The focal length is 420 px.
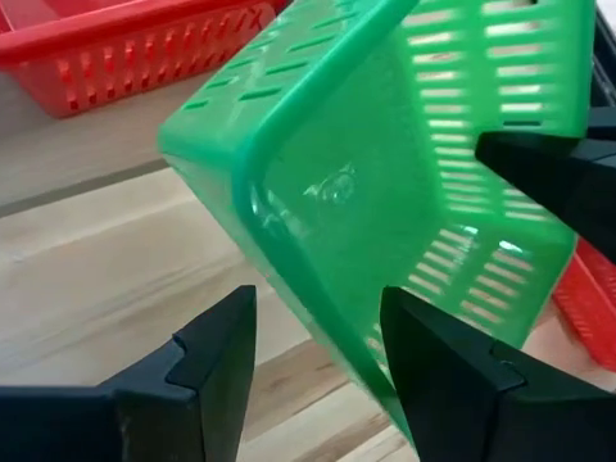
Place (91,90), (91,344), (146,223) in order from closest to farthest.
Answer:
(91,90)
(91,344)
(146,223)

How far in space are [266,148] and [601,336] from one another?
1.418 feet

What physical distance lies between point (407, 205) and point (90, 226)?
0.226m

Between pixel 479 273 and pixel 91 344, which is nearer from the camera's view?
pixel 479 273

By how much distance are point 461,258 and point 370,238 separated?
0.042 meters

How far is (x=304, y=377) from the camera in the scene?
31.5cm

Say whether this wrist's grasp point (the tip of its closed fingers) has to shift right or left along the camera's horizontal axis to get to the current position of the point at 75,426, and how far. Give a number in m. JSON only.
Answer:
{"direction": "left", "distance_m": 0.024}

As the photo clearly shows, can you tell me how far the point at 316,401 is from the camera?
0.314 m

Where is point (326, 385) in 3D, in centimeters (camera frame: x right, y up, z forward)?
(1.4, -11.9, 31.9)

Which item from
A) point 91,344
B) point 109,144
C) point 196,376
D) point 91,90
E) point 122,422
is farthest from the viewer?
point 91,344

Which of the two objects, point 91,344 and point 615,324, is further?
point 615,324

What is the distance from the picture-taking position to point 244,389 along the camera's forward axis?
8.6 cm

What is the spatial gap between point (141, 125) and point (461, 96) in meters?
0.130

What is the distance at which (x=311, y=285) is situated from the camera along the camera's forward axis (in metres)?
0.082

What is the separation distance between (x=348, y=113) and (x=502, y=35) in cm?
5.7

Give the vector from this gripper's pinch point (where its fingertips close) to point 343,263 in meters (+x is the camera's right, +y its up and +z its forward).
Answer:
(0.009, 0.007, 0.061)

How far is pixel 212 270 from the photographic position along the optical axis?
31.2 cm

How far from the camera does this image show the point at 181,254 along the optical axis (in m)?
0.307

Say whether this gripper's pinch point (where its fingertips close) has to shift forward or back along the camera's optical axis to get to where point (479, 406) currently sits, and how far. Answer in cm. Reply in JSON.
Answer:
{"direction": "back", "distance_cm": 4.5}

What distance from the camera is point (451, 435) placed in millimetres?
73

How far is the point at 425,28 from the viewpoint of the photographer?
156mm

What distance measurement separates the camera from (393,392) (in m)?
0.100

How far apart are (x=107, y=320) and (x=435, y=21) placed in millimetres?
264

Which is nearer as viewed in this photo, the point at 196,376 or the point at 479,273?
the point at 196,376

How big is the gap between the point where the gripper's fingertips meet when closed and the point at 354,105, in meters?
0.084

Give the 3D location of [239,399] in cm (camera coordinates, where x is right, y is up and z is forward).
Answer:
(-1.4, -3.4, 8.2)

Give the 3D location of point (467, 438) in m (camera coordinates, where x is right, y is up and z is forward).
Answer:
(0.026, -0.034, 0.068)
